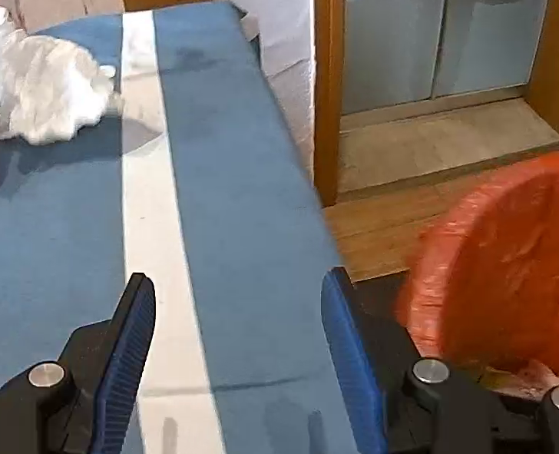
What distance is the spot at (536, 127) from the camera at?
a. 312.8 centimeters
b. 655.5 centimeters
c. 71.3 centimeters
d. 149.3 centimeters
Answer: d
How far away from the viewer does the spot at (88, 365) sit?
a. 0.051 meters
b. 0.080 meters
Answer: b
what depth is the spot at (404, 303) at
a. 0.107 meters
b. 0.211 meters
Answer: b
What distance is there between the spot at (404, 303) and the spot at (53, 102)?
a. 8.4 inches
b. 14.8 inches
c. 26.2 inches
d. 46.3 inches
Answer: a
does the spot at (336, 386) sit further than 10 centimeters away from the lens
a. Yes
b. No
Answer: a
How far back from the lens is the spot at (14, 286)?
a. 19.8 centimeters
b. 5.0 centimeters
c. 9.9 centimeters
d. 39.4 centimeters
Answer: a
